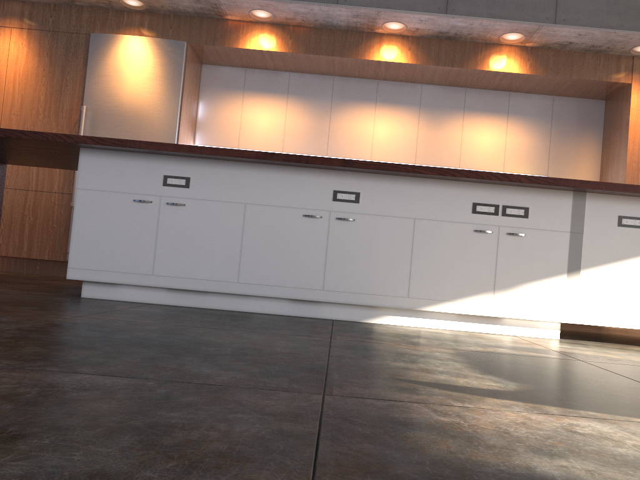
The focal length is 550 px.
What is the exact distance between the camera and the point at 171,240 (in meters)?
3.35

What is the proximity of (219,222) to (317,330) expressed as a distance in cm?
106

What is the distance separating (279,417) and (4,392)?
55cm

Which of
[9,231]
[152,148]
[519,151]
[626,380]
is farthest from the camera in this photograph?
[519,151]

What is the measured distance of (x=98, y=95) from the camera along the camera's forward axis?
5452 mm

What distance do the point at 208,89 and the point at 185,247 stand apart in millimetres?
3275

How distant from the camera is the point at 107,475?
2.40 ft

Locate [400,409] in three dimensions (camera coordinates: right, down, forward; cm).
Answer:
(13, 35, 124)

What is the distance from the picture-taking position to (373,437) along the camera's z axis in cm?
101

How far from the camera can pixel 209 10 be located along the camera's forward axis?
539 centimetres

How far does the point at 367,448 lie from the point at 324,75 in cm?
563

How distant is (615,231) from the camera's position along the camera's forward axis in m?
3.38

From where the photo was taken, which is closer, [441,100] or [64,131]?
[64,131]

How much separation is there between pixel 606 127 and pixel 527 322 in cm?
360

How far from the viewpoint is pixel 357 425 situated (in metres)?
1.07

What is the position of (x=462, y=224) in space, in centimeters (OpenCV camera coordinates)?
(72, -17, 337)

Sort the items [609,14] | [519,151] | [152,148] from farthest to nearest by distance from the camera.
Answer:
[519,151], [609,14], [152,148]

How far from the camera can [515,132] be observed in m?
6.08

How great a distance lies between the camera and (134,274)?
335cm

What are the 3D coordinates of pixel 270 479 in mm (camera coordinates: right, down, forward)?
(-101, 315, 768)

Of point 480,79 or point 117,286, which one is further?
point 480,79

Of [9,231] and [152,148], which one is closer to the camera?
[152,148]

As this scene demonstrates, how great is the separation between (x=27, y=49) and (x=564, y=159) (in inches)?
224
